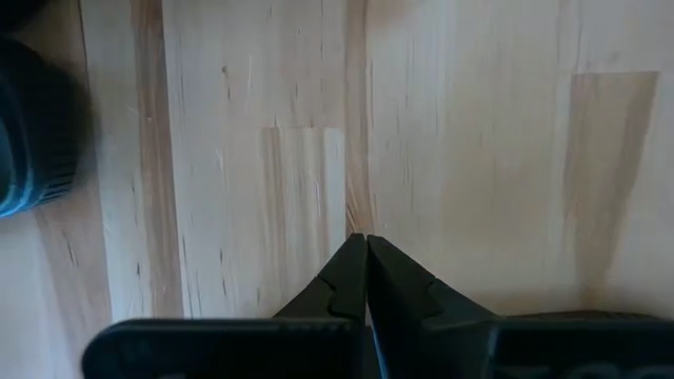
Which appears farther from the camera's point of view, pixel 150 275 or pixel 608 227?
pixel 150 275

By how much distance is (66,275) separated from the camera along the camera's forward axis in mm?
195

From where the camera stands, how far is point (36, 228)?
0.19 metres

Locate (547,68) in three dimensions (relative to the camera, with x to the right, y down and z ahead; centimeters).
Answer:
(8.9, -5.3, 14.4)

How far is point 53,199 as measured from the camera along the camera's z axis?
0.598 ft

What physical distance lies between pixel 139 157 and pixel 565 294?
21.8 centimetres

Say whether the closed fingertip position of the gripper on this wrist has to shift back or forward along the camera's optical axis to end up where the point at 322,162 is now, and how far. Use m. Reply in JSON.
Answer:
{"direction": "forward", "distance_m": 0.054}

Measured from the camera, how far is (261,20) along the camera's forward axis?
0.16 metres

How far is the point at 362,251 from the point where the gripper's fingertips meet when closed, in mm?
20

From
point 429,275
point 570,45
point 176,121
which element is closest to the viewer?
point 429,275

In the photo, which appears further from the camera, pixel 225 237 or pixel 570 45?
pixel 225 237

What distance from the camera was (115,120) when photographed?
0.18m

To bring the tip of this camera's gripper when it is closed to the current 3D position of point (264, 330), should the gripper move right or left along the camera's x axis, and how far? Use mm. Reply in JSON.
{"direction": "left", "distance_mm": 18}

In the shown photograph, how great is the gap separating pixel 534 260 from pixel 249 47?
0.17 metres

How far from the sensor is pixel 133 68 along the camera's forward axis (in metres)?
0.17

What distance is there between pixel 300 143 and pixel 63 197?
140 millimetres

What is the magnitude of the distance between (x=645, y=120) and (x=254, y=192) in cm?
17.5

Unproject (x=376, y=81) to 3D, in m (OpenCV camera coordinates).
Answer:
(0.017, -0.051, 0.156)

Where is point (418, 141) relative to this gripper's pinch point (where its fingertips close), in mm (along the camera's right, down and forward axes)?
(26, -42, 46)

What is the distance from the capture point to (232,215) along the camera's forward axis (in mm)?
173

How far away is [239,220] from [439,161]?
0.10 meters

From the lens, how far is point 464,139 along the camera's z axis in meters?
0.15

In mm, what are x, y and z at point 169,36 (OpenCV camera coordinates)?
(-84, -77, 168)

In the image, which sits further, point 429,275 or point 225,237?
point 225,237

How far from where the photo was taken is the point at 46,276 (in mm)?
197

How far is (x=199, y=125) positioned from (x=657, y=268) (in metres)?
0.22

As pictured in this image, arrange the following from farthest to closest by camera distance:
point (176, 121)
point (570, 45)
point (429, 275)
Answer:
point (176, 121) → point (570, 45) → point (429, 275)
